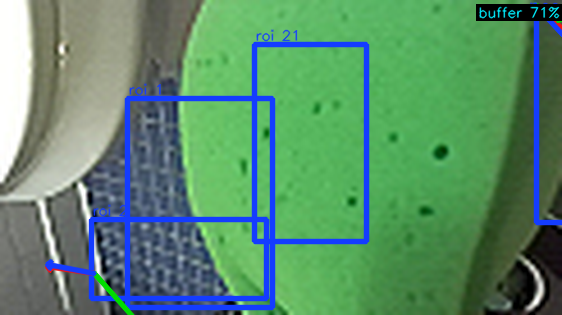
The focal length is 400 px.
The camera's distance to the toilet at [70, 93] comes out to 262 millimetres.
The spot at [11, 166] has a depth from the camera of 274 millimetres.
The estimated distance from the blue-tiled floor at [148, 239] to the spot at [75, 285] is 301 millimetres.
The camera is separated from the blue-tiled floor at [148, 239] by 960 millimetres.
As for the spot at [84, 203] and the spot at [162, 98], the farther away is the spot at [84, 203].
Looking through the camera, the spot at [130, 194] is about 947 millimetres away.
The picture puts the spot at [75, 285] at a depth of 1072 millimetres.
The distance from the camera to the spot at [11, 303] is 933 millimetres.
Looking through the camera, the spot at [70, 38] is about 246 millimetres away.
